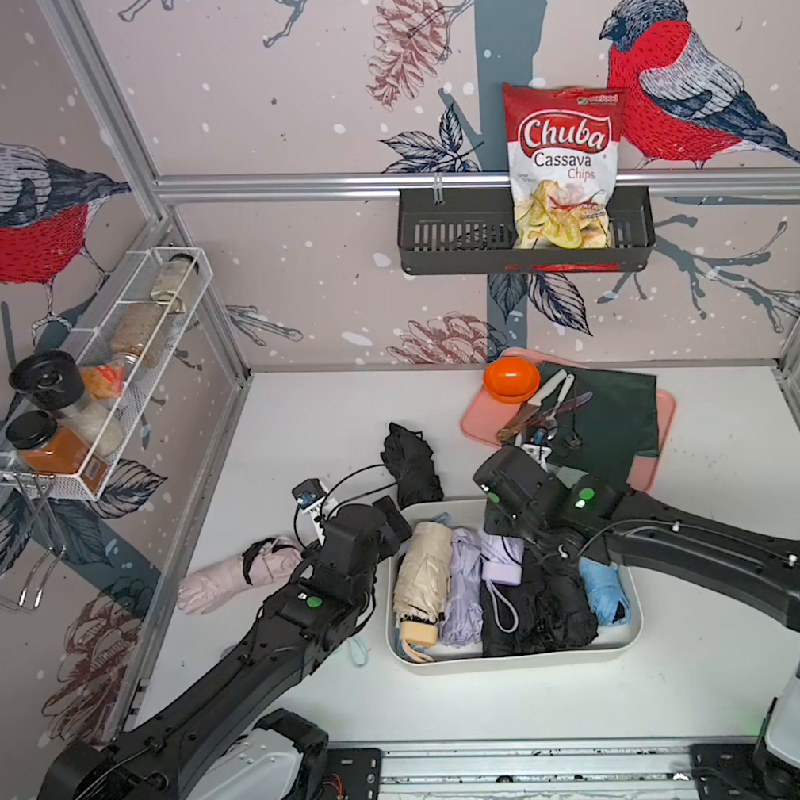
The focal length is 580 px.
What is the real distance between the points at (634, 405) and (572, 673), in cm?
53.6
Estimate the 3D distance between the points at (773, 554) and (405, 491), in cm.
62.0
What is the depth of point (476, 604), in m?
0.856
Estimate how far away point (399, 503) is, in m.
0.983
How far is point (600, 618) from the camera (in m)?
0.847
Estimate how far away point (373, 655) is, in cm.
85.3
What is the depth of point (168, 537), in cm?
101.8
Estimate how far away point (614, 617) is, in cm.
83.6
